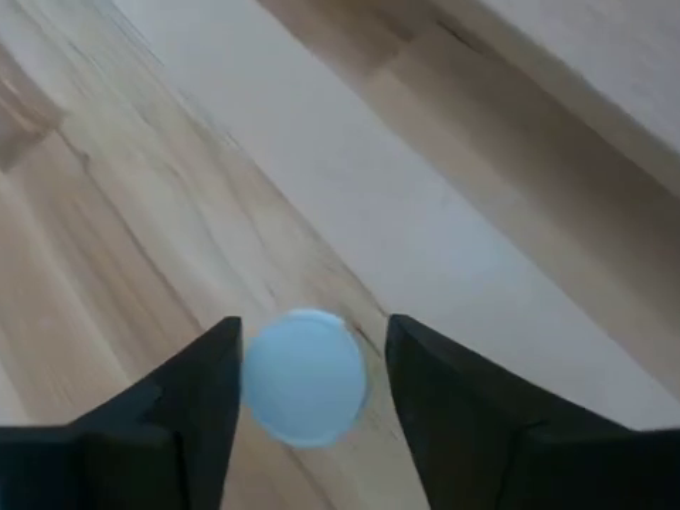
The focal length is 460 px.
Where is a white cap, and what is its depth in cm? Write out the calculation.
Position in the image: (303, 367)
Edges: (271, 325), (340, 434)
Apparent size = √((340 − 271)² + (434 − 325)²) = 129 px
Physical size ≈ 2.5 cm
Depth = focal length × physical size / apparent size = 460 × 2.5 / 129 = 8.9 cm
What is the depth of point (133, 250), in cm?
17.9
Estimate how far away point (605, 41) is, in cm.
10.6
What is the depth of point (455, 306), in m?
0.145
